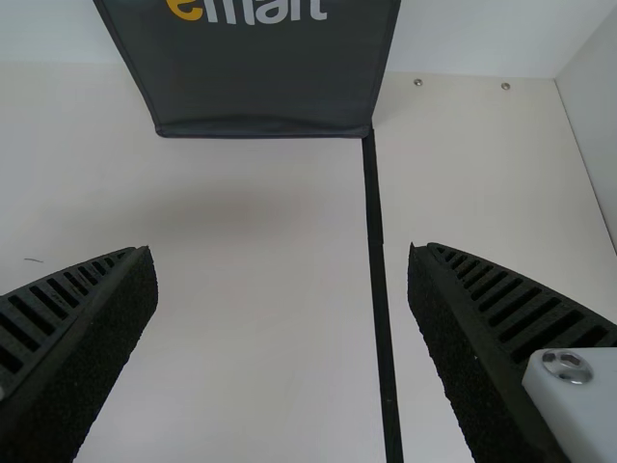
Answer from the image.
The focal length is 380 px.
[request] Tell me how far into the scene the spot at pixel (381, 291) sits, measured from the camera.
[reply] Looks like 448 mm.
[request] how far away is the spot at pixel (336, 248) from the camera in this shot
[reply] Roughly 468 mm.
[request] How distant is the spot at pixel (158, 96) from the spot at pixel (336, 248)?
[reply] Around 288 mm, point to point.
[request] How far do you reckon the spot at pixel (381, 291) is from the spot at pixel (267, 392)?
[reply] Close to 170 mm.
[request] I want to know how far the spot at pixel (537, 229) is from the camera.
[reply] It's roughly 494 mm from the lens.
[request] What's the camera depth reading for the spot at pixel (381, 257)?
[reply] Roughly 466 mm from the viewpoint.
[request] For this image, determine the depth of the spot at pixel (423, 191).
[reply] Roughly 508 mm from the viewpoint.
